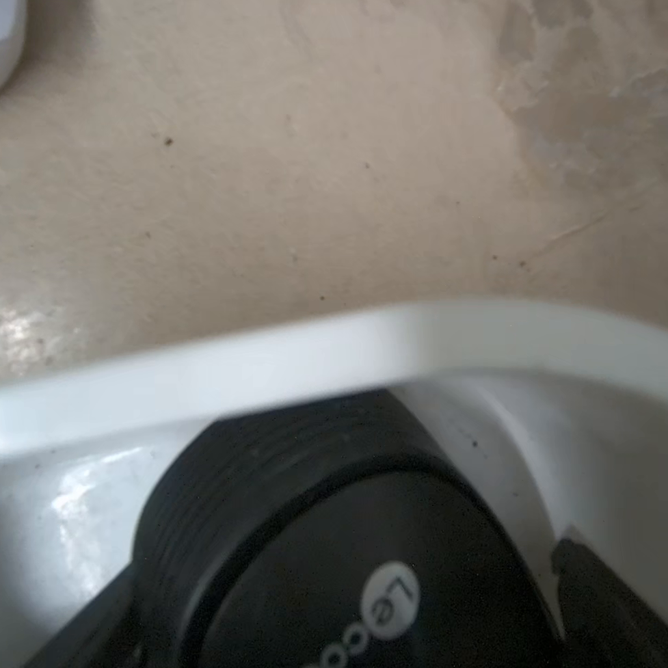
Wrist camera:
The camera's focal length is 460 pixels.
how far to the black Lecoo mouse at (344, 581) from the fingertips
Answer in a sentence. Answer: Measured at the fingertips, my distance to the black Lecoo mouse at (344, 581) is 0.03 m.
